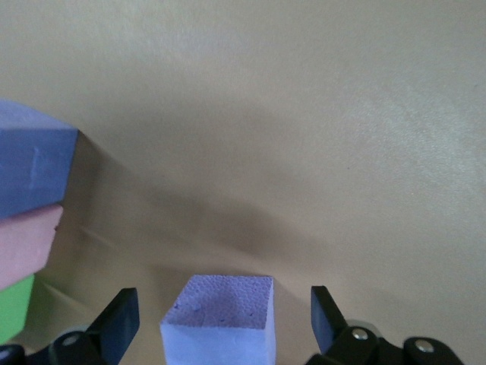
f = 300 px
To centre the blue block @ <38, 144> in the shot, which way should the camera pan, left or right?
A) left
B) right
A
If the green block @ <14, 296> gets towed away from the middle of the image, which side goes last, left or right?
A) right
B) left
A
